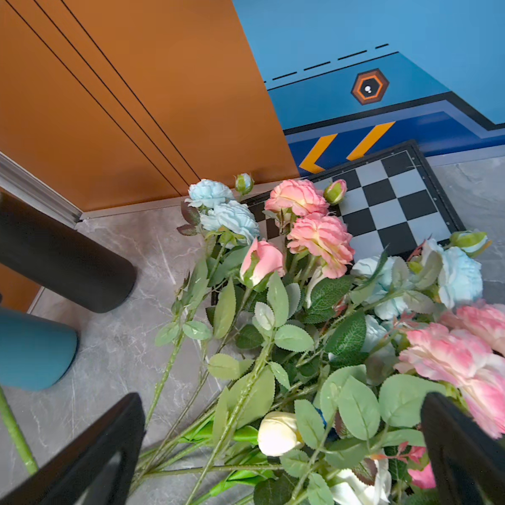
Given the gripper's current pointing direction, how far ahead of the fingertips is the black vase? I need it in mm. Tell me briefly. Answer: Still 279 millimetres.
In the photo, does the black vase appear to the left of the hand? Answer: yes
